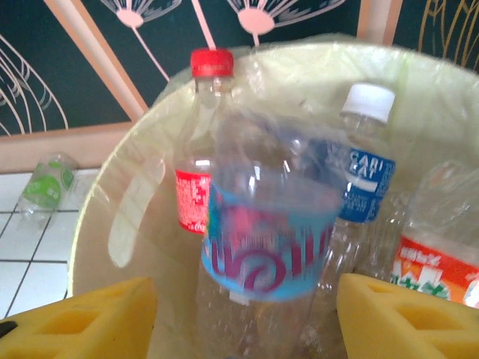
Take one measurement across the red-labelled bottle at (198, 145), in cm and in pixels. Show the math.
Physical size: about 12.9 cm
Edges: (184, 229), (216, 49)
Size in pixels = sqrt((216 - 184)^2 + (229 - 49)^2) = 183 px
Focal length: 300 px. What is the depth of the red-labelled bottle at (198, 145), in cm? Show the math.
Distance from the camera = focal length * physical size / size in pixels = 300 * 12.9 / 183 = 21.1 cm
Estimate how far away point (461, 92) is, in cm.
18.8
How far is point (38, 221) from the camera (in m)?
0.58
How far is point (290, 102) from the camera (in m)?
0.27
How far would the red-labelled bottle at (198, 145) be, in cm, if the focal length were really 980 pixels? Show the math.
Distance from the camera = focal length * physical size / size in pixels = 980 * 12.9 / 183 = 69.1 cm
